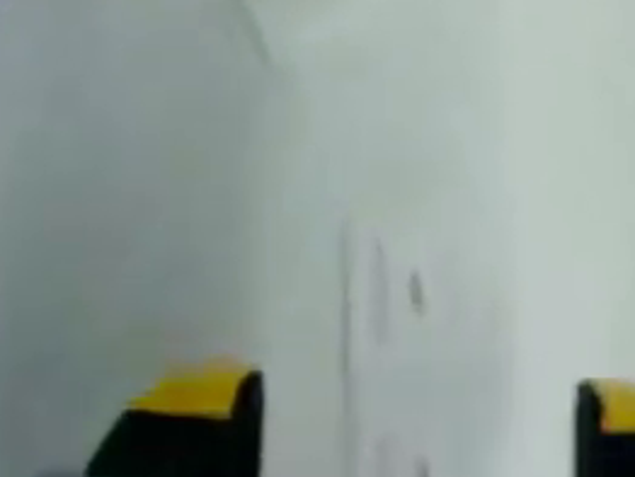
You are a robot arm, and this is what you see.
**Estimate depth: the point at 61,202. Give it in cm. Tell me briefly.**
I'd say 15.9 cm.

**Can you tell how far the point at 531,35 is from the camera? Give it in cm. Tell me briefly.**
Approximately 15.6 cm.

**Find the depth of the point at 151,100. Give it in cm. Tell me briefly.**
It's about 16.1 cm away.

**Estimate the camera's range to the point at 372,59. Give it in cm. Tell me briefly.**
Roughly 15.8 cm.

**Give me the range from the camera to the point at 488,371. Give it in cm. Tell me briefly.**
14.6 cm or so.

**Check: the point at 362,403 nearer than 40 cm to camera? Return a boolean.**
True

**What's the z-distance of the point at 342,289 from the camera? Give it in cm. Tell me briefly.**
15.1 cm.

